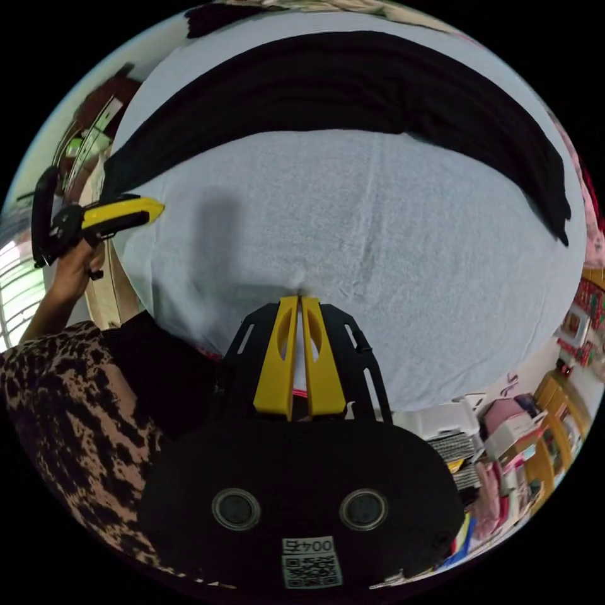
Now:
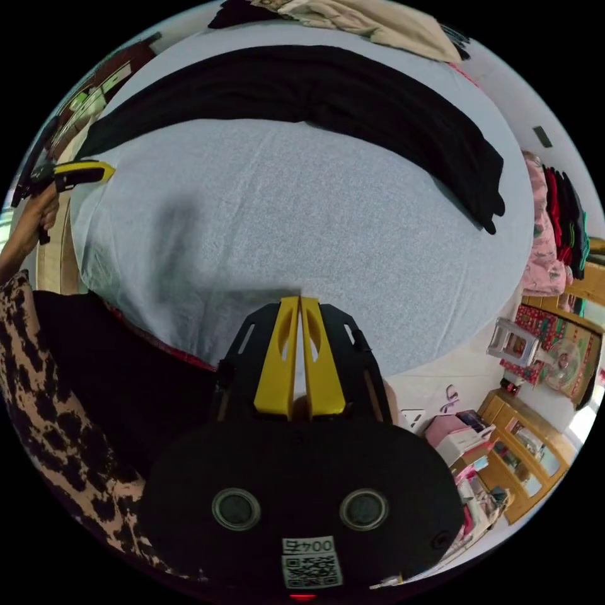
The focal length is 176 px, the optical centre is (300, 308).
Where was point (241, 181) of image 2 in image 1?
[361, 214]
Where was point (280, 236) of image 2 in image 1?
[414, 281]
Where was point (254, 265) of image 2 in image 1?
[388, 311]
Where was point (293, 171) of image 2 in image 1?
[418, 202]
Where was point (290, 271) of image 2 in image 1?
[422, 314]
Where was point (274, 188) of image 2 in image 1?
[402, 224]
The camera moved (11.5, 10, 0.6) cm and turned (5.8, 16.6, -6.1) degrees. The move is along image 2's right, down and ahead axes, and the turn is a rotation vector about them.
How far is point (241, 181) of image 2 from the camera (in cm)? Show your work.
Match in image 1: (361, 214)
Lens distortion: too large to triangulate
Depth ≈ 21.5 cm
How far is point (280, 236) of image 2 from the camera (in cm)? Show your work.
Match in image 1: (414, 281)
Lens distortion: too large to triangulate
Depth ≈ 23.4 cm
